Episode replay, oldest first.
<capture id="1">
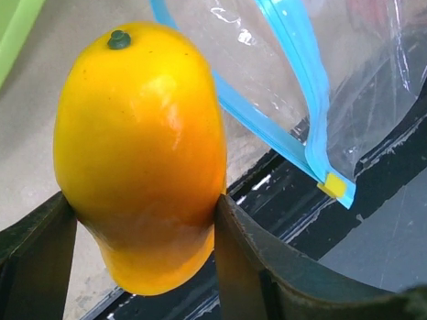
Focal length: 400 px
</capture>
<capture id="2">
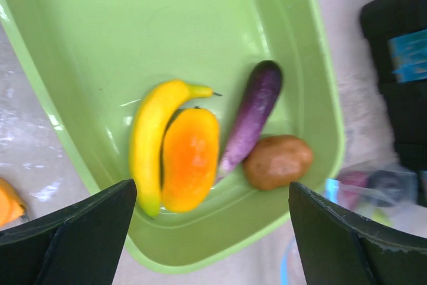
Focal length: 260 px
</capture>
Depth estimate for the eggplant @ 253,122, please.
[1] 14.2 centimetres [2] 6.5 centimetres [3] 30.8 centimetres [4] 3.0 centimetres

3

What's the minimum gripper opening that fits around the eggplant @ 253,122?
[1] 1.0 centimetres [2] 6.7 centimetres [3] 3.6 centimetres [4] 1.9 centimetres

3

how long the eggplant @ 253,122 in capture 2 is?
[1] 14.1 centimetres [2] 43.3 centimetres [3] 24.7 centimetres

1

